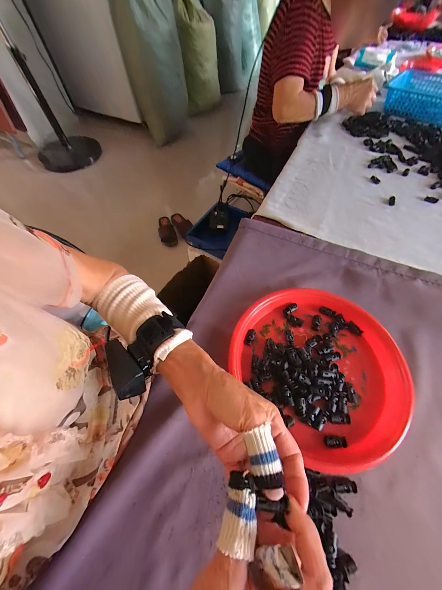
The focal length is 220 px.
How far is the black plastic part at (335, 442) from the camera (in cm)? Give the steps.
Edges: (323, 441), (347, 442)
Physical size ≈ 3.2 cm
Apparent size = √((347 − 323)² + (442 − 441)²) = 24 px
Distance from the camera = focal length × physical size ÷ apparent size = 220 × 3.2 ÷ 24 = 29.3 cm
